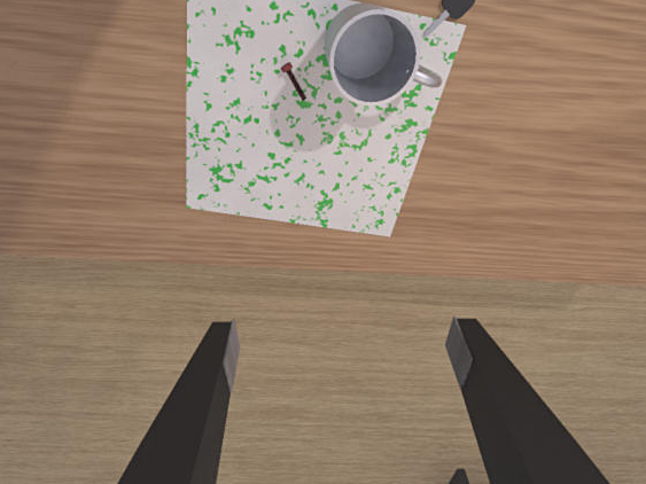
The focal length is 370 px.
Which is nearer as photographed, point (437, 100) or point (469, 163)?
point (437, 100)

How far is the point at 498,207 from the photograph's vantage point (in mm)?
471

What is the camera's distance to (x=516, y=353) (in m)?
1.63

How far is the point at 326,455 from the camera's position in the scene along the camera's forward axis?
2091 mm

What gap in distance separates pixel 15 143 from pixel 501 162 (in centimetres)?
55.1

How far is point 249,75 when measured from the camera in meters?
0.36

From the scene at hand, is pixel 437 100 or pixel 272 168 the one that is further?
pixel 272 168

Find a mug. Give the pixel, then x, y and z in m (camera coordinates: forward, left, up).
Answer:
[374, 55], at (0.353, -0.051, 0.184)

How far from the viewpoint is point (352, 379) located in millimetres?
1694

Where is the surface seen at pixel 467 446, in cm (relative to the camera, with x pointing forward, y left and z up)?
(208.4, -76.6, -107.8)

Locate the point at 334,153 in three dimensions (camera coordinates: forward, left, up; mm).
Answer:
(417, -13, 103)

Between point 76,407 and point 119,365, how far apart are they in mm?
415

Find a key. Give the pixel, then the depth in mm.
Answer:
(454, 5), 331 mm

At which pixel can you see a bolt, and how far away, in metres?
(293,79), 0.360 metres

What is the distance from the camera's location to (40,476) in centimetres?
212.0

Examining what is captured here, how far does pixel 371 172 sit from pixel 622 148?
0.29 meters

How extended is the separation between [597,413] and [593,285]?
36.59 inches

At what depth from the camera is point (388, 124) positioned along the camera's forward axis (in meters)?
0.40

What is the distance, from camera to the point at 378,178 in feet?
1.44
